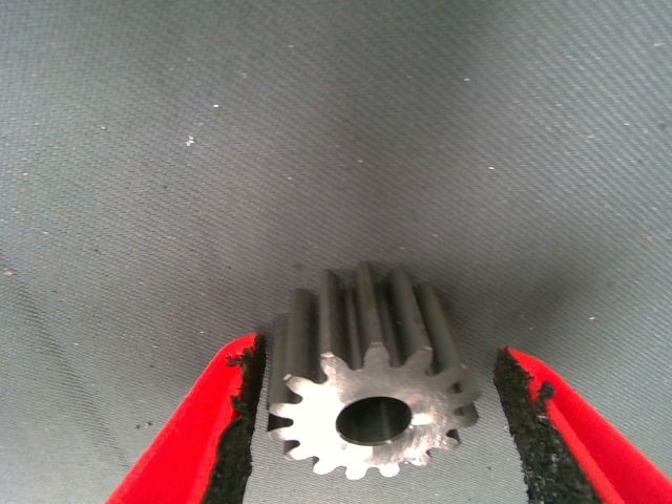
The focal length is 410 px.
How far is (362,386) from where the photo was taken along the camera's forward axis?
74 millimetres

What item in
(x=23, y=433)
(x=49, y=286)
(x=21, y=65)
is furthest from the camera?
(x=23, y=433)

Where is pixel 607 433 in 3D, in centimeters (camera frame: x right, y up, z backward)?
(4.3, -2.9, -6.5)

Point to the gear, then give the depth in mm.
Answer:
(368, 368), 72 mm

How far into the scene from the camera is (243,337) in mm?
94

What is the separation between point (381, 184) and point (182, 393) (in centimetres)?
7.5

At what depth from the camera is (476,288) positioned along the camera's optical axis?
3.65 inches

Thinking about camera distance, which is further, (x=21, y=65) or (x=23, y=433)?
(x=23, y=433)

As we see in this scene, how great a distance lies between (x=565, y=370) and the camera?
111 millimetres

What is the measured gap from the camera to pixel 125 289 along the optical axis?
0.283 feet

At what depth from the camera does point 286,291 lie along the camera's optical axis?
3.53 inches

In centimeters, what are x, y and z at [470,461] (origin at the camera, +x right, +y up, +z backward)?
(4.2, -6.8, -13.4)

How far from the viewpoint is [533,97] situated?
0.232ft

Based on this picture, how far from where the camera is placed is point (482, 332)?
0.330 ft

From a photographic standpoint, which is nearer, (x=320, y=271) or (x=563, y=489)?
(x=563, y=489)

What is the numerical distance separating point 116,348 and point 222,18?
2.97 inches

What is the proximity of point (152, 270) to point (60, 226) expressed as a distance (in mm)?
18
